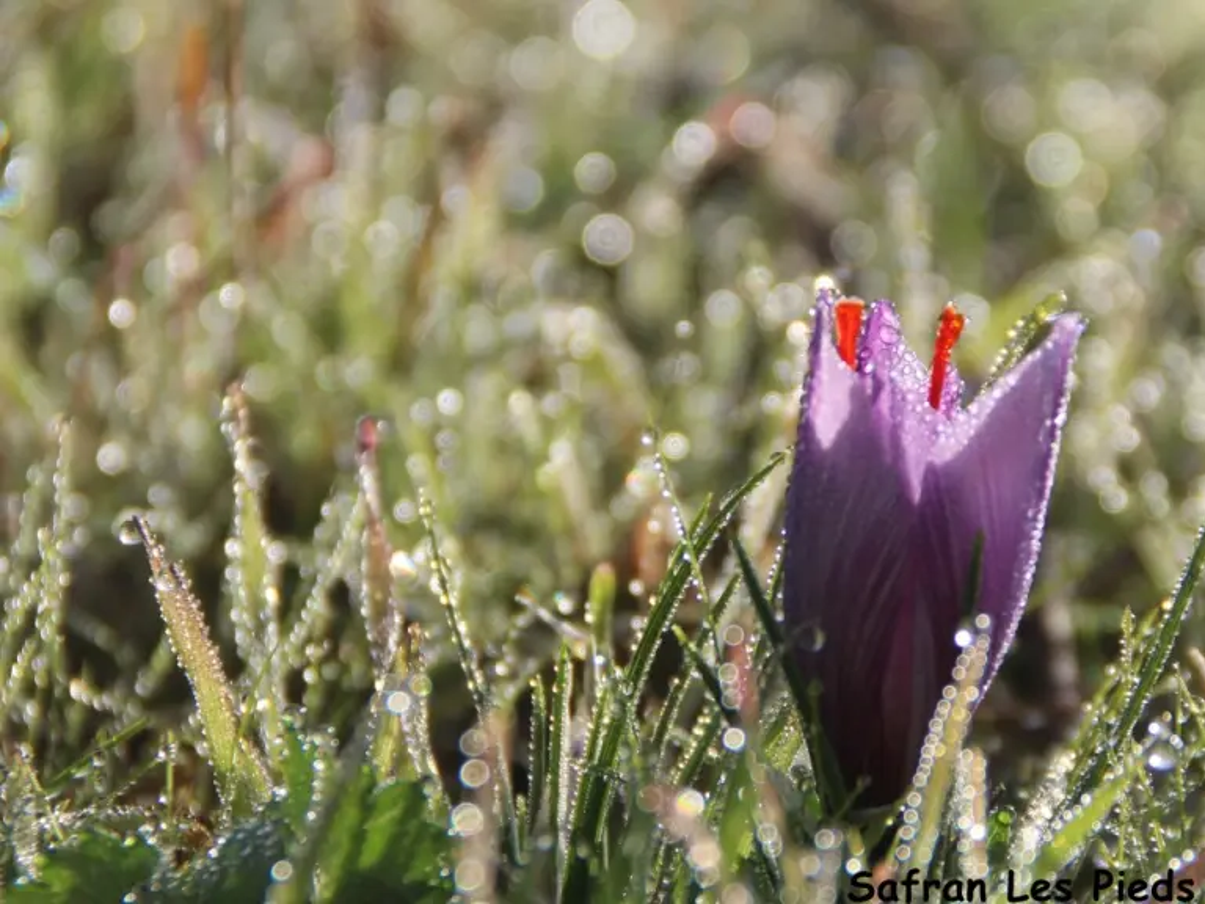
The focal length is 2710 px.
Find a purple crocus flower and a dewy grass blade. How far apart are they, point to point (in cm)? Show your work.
Purple crocus flower: at (909, 524), depth: about 21.1 cm
Dewy grass blade: at (639, 678), depth: about 22.6 cm
Gap across the image: about 2.6 cm
Depth gap = 22.6 - 21.1 = 1.5 cm
Distance = sqrt(gap across the image^2 + depth gap^2) = sqrt(2.6^2 + 1.5^2) = 3.0 cm
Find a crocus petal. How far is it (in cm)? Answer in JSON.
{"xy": [851, 556], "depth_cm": 21.3}
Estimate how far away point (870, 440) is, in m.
0.21
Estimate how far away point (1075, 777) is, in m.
0.23
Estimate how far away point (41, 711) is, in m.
0.27
